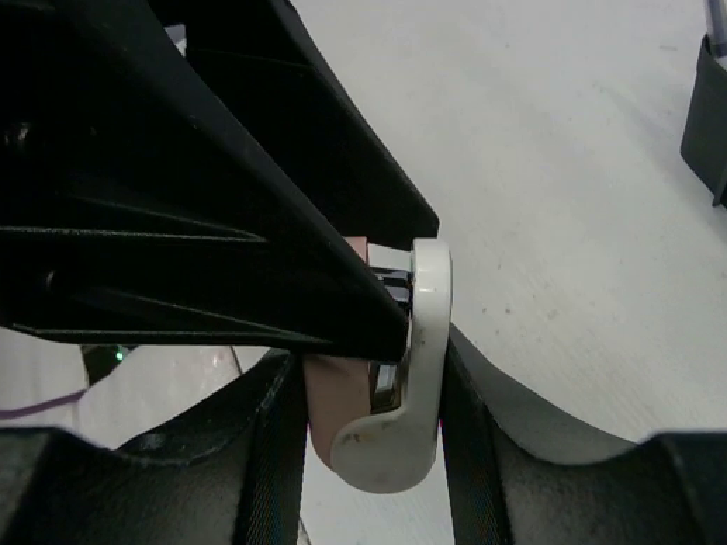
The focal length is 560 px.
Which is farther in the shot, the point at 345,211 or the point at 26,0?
the point at 345,211

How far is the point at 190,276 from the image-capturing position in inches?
4.26

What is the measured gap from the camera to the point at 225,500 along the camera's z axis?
0.064 m

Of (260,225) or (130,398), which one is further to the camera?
(130,398)

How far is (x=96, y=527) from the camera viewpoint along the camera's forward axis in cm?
4.3

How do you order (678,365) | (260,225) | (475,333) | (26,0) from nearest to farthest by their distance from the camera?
(26,0) → (260,225) → (678,365) → (475,333)

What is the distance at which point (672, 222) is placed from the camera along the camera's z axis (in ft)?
1.164

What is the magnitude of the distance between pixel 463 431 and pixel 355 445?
0.038m

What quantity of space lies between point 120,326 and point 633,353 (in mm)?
308

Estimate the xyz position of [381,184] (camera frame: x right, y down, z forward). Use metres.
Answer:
(0.005, -0.024, 0.151)

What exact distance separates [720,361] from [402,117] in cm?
29.8

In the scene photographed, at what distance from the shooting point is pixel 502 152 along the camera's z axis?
421mm

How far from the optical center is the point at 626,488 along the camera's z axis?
41 millimetres

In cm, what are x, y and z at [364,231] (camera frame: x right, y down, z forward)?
(0.0, -1.2, 15.8)

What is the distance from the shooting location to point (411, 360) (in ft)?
0.390

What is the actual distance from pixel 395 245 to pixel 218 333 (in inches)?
2.50

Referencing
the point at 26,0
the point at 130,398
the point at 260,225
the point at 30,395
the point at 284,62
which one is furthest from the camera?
the point at 30,395

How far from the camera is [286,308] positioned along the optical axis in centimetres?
11.0

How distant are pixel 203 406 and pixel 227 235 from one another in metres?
0.031

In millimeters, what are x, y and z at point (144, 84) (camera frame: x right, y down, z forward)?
(-34, -29, 86)

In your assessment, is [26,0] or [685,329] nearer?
[26,0]

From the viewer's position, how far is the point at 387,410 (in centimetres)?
12.3

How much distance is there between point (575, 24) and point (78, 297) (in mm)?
462
